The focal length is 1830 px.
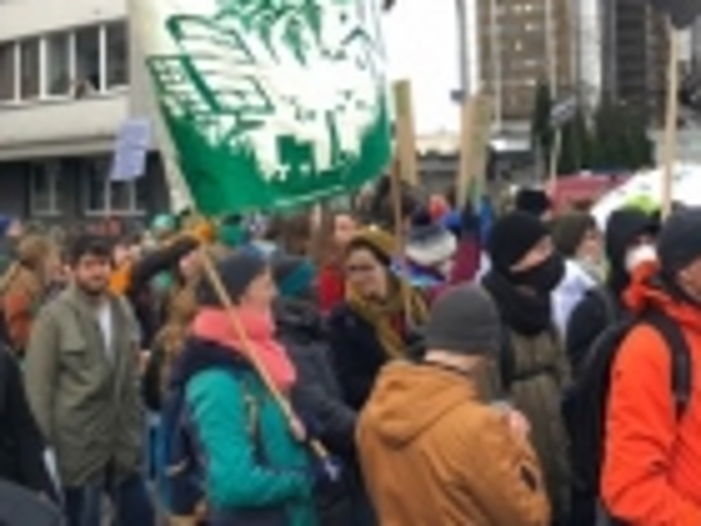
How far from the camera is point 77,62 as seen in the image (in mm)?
42480

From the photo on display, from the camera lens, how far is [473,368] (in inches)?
176

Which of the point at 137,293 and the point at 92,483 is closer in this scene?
the point at 92,483

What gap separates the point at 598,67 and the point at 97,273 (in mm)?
52878

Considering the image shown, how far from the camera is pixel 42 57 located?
43789 mm

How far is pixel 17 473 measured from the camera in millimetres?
5456

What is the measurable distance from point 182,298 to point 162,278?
7.17 feet

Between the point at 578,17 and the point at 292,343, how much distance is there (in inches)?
2098

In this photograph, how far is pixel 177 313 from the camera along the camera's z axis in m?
7.78

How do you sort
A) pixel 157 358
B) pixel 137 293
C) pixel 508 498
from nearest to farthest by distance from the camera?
pixel 508 498
pixel 157 358
pixel 137 293

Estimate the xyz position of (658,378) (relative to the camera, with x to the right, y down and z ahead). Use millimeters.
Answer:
(752, 282, 4463)

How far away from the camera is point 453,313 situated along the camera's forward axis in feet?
14.6

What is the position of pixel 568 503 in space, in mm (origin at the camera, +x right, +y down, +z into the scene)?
(756, 840, 6383)

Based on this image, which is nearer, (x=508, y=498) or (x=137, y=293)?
(x=508, y=498)

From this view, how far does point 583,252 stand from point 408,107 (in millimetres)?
1320

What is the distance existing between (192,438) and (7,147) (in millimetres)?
39006

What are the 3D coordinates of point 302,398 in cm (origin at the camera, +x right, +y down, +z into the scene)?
(-13, 42, 585)

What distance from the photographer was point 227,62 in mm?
5739

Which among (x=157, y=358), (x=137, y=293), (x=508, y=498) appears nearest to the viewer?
(x=508, y=498)

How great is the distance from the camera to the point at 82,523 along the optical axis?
29.0 ft

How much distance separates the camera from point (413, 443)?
14.5 ft

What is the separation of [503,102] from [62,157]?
2253cm
